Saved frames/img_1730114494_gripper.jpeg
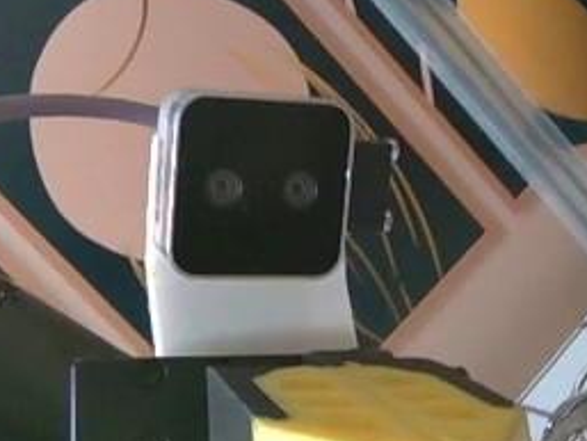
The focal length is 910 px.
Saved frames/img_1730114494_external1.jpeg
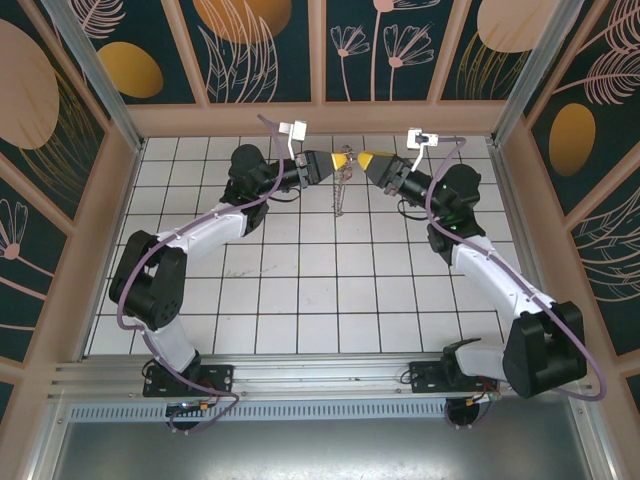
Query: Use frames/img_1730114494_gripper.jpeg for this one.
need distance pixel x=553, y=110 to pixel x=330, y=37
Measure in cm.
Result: Approximately 22.3 centimetres.
